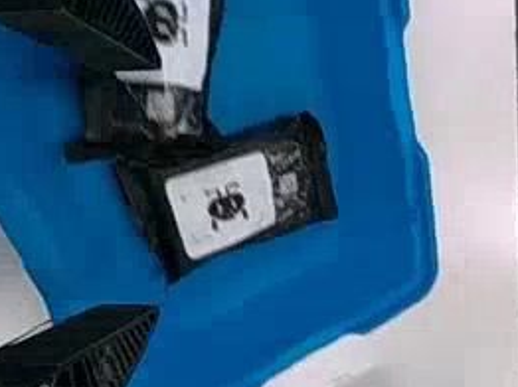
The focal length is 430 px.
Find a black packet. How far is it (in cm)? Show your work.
Position in the image: (216, 198)
Endpoints: (139, 222), (324, 153)
Apparent span = sqrt((324 - 139)^2 + (222 - 153)^2) = 197 px
True span: about 13.4 cm
Depth = focal length * true span / apparent span = 430 * 13.4 / 197 = 29.2 cm
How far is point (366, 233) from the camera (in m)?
0.36
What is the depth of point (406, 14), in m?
0.26
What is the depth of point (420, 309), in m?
0.45
